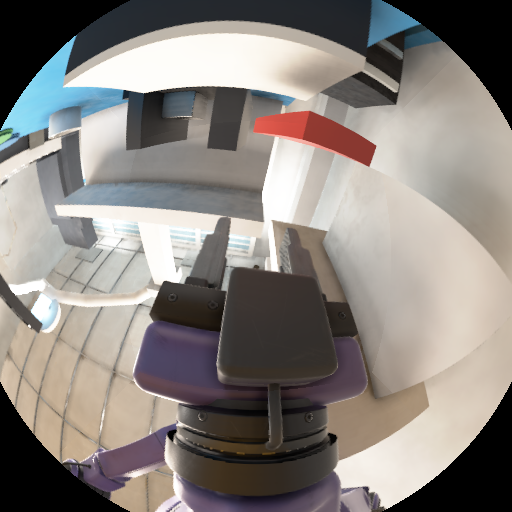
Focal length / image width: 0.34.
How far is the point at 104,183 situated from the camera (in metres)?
0.421

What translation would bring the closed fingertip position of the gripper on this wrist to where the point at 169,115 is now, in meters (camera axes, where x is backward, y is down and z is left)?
(-0.039, -0.219, 0.147)

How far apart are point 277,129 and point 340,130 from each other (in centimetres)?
3.3

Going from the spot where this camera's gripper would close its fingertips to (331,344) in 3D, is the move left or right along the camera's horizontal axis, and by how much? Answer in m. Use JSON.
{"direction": "right", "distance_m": 0.020}

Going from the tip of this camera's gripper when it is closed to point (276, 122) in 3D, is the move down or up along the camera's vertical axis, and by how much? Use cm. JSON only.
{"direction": "up", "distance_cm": 4.9}

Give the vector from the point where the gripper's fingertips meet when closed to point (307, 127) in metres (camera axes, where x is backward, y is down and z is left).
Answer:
(0.109, -0.027, -0.018)

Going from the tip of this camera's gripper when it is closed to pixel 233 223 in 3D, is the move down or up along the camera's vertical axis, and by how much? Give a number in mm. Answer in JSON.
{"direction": "up", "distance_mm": 48}

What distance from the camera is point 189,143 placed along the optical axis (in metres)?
0.382

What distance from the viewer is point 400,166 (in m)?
0.479

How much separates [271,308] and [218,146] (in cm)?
22.5

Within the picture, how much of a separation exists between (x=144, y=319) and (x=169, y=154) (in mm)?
1994

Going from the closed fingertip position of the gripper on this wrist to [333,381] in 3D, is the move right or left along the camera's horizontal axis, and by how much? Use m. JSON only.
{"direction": "right", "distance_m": 0.029}

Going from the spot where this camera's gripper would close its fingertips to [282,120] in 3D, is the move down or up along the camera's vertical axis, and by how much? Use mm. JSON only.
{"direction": "up", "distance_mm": 45}

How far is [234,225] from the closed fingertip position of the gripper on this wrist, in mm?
206

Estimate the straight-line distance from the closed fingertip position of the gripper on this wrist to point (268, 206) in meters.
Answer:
2.323

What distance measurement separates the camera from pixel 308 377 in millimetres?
34

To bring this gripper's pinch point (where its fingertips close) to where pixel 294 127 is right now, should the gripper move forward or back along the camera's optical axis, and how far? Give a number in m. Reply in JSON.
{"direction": "back", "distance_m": 0.103}

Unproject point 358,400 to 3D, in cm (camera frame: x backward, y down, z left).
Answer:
(-19.2, 26.2, -18.6)

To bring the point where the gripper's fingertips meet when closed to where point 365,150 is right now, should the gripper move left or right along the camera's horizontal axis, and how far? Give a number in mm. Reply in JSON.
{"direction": "right", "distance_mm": 49}

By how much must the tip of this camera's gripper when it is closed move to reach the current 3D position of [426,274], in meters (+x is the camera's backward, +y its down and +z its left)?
(-0.016, 0.048, -0.266)
